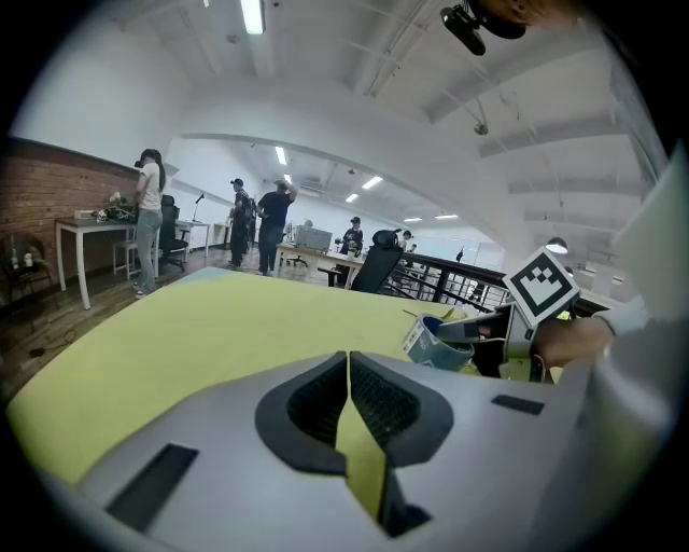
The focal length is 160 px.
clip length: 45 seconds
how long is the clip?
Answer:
the clip is 45 seconds long.
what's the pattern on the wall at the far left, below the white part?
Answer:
reddish-brown bricks
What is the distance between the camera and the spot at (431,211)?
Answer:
500 centimeters
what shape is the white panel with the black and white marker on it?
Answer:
it's a square, tilted so it looks like a diamond.
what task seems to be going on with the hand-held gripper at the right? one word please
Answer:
grasping
